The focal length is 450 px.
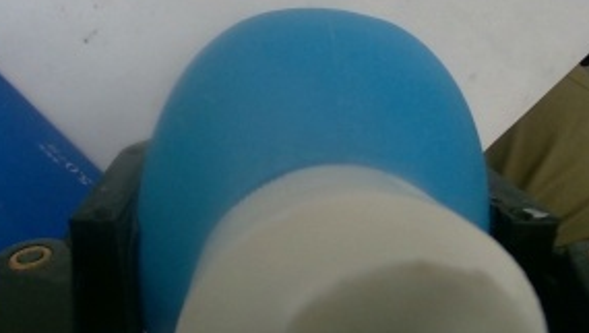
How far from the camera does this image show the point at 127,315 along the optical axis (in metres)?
0.077

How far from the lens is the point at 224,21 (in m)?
0.259

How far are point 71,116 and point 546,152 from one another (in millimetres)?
404

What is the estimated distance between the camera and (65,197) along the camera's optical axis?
21.4cm

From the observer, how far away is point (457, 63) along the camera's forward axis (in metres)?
0.280

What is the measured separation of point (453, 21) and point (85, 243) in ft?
0.851

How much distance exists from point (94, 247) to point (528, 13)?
0.946 ft

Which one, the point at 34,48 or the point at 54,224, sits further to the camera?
the point at 34,48

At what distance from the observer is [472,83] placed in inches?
11.17

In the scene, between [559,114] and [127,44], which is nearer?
[127,44]

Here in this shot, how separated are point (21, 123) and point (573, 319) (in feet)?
0.825

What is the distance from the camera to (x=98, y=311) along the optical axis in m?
0.076

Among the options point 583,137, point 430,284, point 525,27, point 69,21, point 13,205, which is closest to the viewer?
point 430,284

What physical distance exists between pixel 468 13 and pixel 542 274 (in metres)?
0.228

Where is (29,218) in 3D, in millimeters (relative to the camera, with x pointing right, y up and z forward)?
(-112, -22, 181)

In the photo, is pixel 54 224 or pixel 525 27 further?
pixel 525 27

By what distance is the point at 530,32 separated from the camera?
281mm

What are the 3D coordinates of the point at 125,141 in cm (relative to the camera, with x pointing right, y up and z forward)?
(-10.4, 1.5, 26.7)

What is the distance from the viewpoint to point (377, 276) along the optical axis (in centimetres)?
5.6

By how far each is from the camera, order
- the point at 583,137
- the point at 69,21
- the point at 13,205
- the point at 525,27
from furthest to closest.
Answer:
1. the point at 583,137
2. the point at 525,27
3. the point at 69,21
4. the point at 13,205

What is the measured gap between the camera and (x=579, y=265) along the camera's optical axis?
0.073 meters

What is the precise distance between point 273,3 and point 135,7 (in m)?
0.082

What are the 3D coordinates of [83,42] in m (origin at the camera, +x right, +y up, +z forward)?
(-0.126, 0.074, 0.252)
